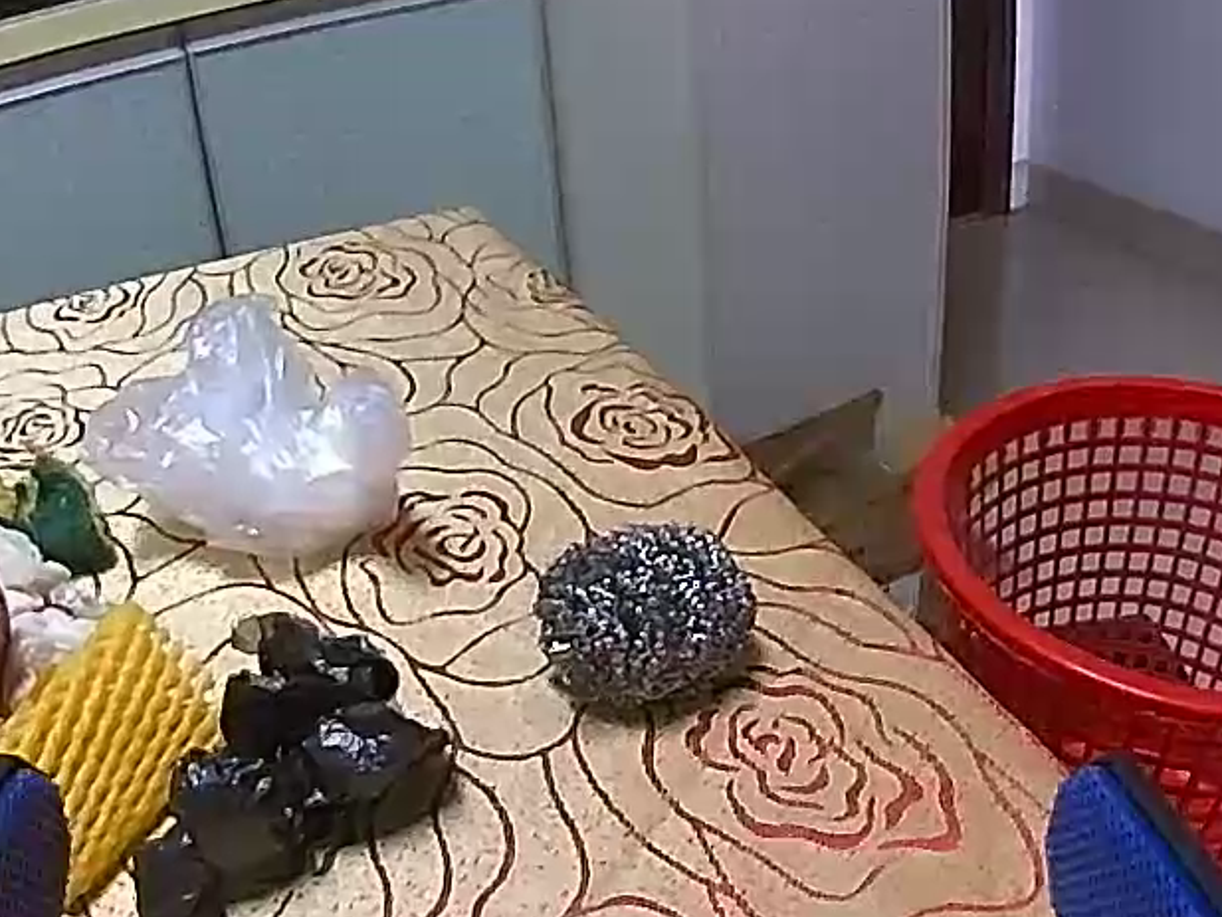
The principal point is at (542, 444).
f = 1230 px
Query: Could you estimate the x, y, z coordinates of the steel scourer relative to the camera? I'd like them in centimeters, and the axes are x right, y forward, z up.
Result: (2.5, 31.3, -4.6)
